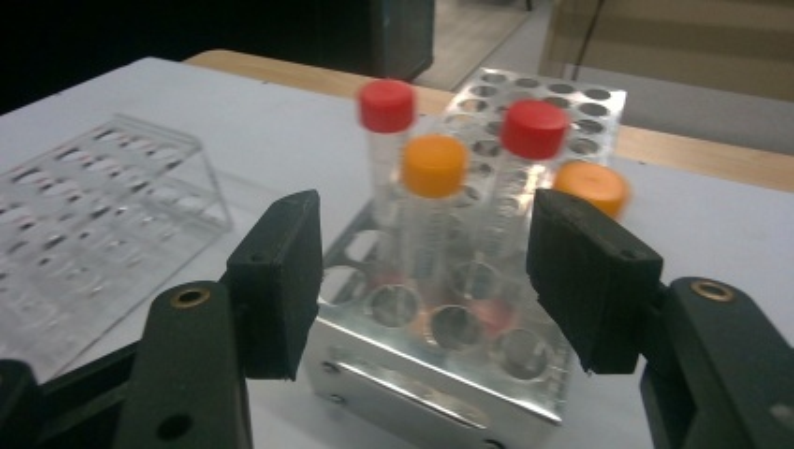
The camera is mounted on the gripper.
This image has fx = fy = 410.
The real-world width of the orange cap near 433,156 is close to 19 mm.
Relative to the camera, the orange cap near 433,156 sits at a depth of 125 mm.
